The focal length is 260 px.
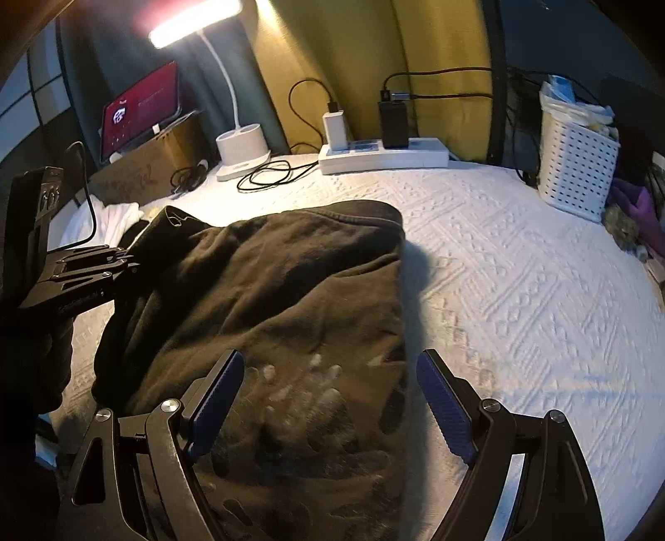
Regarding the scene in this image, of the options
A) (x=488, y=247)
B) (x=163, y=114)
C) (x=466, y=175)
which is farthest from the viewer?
(x=163, y=114)

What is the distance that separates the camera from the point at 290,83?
306mm

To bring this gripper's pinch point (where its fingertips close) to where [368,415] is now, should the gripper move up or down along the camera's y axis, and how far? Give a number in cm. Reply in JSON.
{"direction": "down", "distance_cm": 2.5}

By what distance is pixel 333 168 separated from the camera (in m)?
0.34

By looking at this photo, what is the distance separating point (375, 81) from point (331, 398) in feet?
1.29

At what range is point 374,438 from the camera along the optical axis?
10.4cm

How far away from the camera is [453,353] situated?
14.4 cm

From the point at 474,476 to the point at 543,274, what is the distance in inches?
7.83

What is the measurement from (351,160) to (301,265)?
22.7 cm

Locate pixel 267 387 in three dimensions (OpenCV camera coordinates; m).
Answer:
(-0.036, 0.057, 0.133)

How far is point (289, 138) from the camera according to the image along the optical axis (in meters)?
0.42

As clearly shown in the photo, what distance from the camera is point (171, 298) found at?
0.552 feet

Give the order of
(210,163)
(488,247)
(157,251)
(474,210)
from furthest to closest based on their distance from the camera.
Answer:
(210,163) → (474,210) → (488,247) → (157,251)

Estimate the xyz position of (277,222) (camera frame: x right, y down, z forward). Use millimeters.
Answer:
(-43, -51, 200)

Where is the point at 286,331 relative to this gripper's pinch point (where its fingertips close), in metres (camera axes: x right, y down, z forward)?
(-0.028, -0.009, 0.023)

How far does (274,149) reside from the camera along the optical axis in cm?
43.9

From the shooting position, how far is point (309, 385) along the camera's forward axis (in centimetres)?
12.9

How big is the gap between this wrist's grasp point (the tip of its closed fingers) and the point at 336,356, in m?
0.009

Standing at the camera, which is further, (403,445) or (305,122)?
(305,122)

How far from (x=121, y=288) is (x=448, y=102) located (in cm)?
42.6

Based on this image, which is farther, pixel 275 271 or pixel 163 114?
pixel 163 114

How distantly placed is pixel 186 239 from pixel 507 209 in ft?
1.06

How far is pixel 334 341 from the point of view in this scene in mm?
143

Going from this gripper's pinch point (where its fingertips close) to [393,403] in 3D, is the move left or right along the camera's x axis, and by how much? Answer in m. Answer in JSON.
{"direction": "right", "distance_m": 0.029}

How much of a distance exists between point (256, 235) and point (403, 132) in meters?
0.25

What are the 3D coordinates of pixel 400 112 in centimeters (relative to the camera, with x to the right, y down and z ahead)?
(9.2, -22.9, 27.3)
